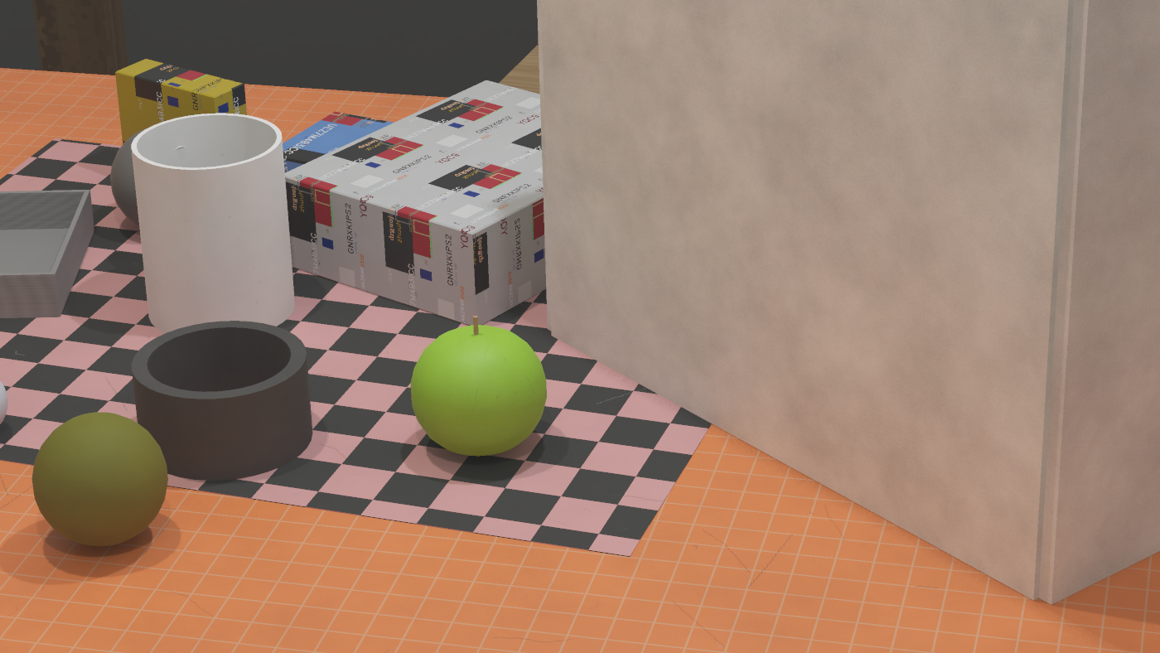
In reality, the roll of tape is 9cm wide.
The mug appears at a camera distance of 153cm.
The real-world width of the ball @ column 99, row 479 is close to 7cm.
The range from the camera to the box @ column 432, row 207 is 158cm.
